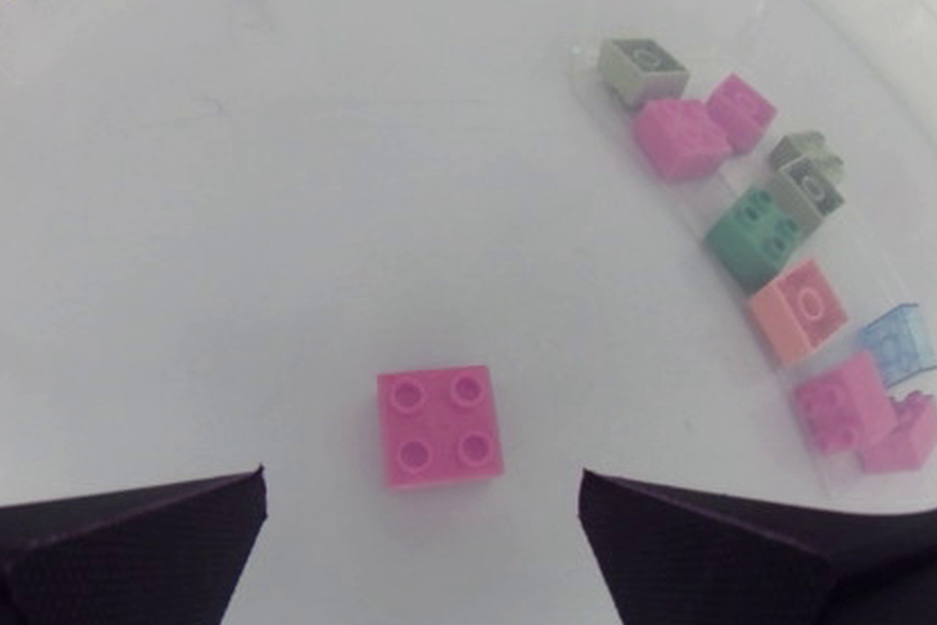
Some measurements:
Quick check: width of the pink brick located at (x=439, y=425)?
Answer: 1.2 inches
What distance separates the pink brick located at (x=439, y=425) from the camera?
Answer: 5.4 inches
